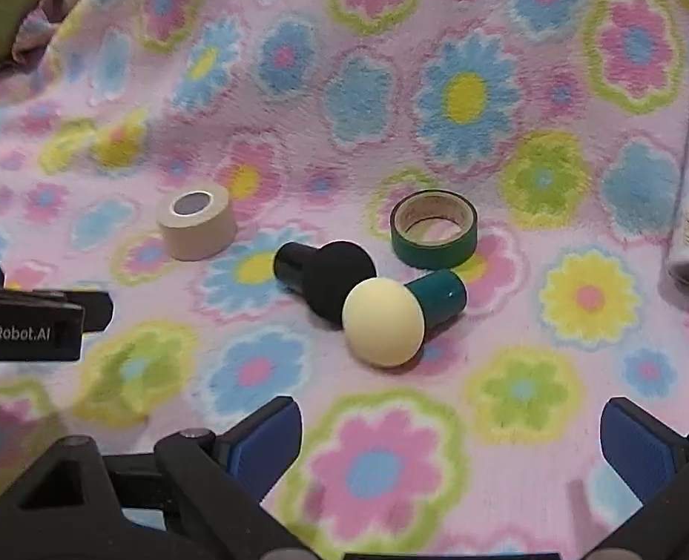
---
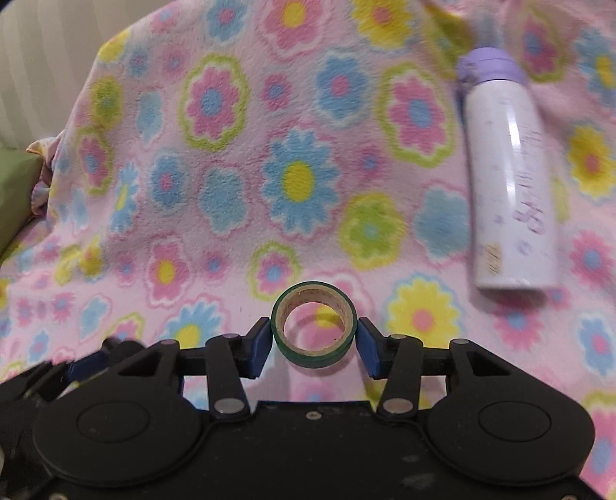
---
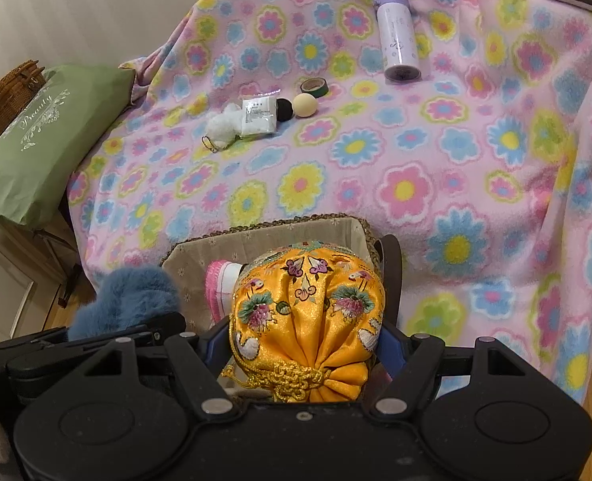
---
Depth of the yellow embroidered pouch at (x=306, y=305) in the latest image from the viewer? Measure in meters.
0.107 m.

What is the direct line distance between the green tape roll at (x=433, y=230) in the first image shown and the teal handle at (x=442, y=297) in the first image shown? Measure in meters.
0.078 m.

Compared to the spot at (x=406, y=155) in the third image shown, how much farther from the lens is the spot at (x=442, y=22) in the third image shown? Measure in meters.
0.067 m.

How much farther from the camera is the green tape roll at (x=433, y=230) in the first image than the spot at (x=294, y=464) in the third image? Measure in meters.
0.273 m.

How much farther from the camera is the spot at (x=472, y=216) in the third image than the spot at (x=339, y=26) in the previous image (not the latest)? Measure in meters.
0.073 m.

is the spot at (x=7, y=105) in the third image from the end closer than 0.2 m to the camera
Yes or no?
No.

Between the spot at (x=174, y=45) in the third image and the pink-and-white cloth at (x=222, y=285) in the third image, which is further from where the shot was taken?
The spot at (x=174, y=45) in the third image.

